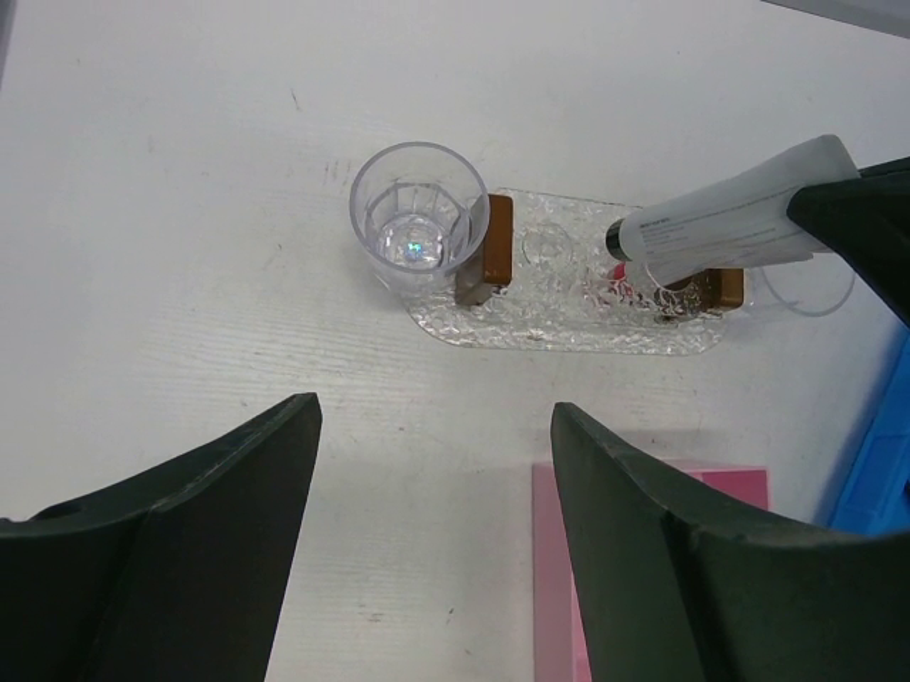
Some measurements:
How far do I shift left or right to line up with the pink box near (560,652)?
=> 0.075 m right
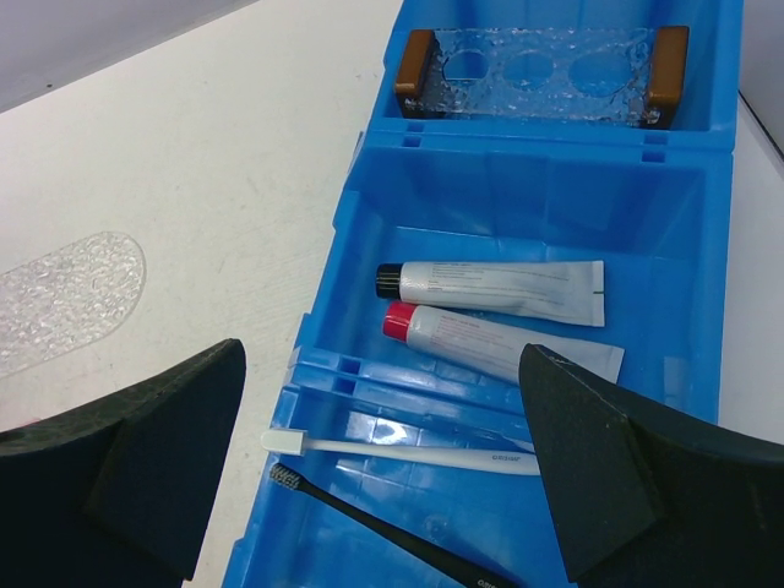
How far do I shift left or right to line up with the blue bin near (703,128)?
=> 0.172 m right
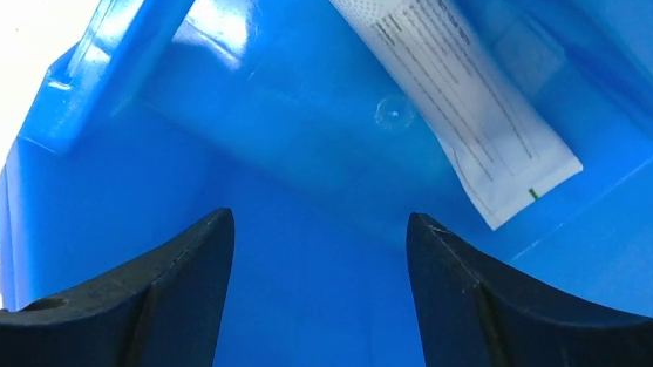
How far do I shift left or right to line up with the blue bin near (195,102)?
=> 0.053 m left
